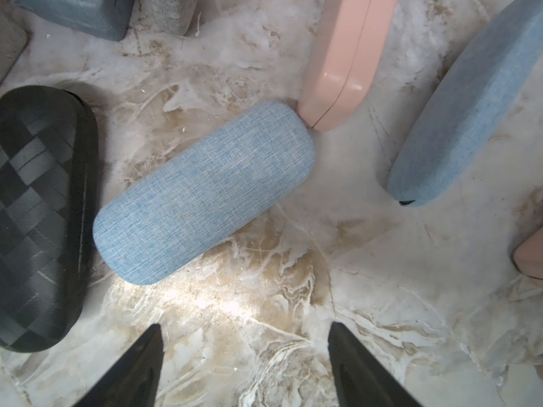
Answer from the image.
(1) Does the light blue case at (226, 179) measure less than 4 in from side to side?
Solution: Yep
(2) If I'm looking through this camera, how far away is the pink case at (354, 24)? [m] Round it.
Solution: 0.12 m
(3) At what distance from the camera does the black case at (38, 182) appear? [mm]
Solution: 139 mm
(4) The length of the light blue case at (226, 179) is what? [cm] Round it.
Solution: 16 cm
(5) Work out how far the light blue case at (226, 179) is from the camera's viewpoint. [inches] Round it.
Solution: 6 in
